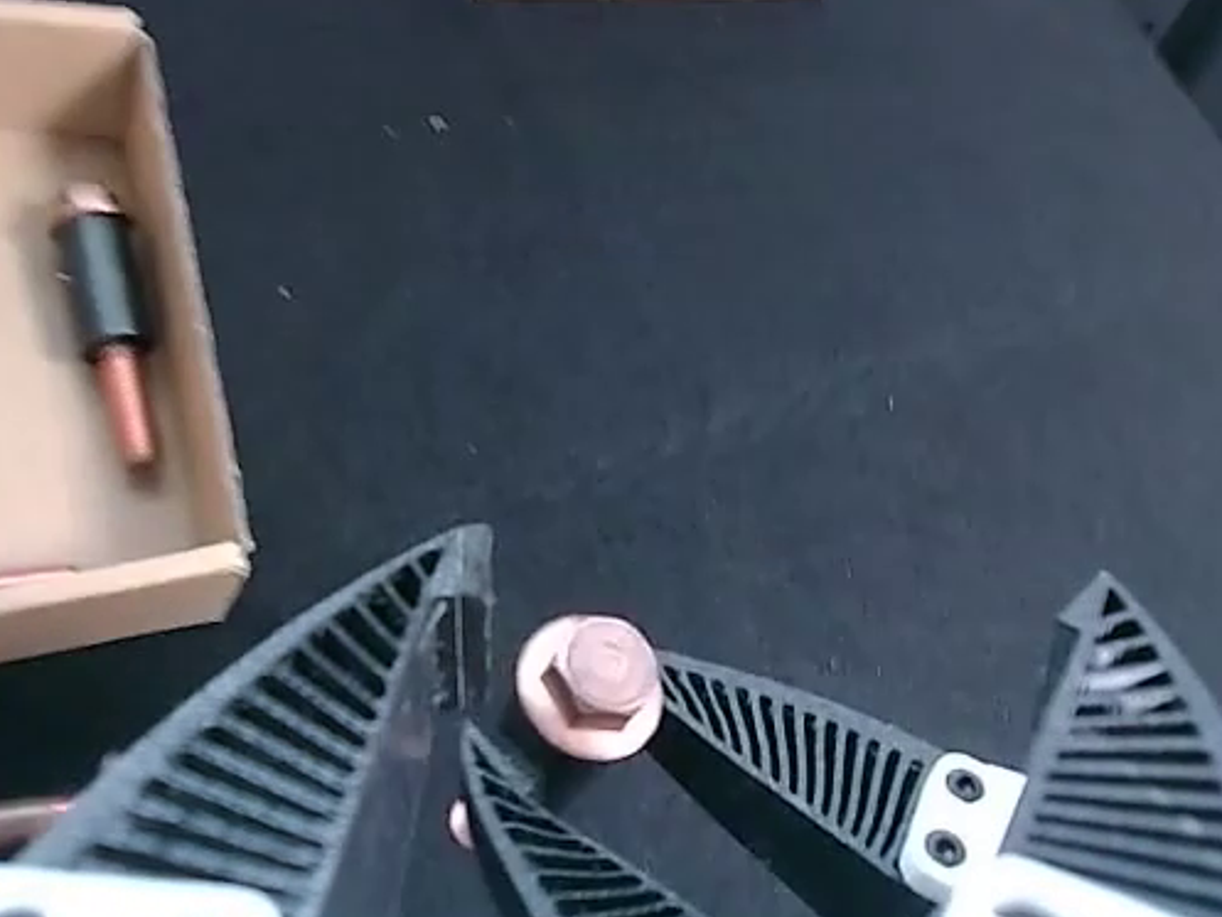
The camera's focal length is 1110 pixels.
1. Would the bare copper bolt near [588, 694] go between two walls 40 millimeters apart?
Yep
